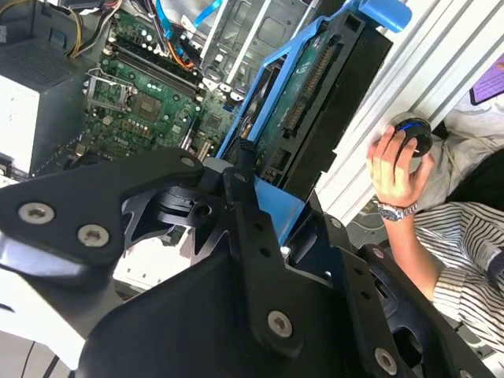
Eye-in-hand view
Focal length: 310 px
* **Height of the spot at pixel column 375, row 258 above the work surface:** 42.8 cm.
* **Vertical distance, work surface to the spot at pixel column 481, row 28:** 0.0 cm.
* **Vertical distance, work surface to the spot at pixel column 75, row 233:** 46.1 cm.
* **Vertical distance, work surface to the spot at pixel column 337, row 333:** 46.6 cm.
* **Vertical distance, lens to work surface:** 50.8 cm.
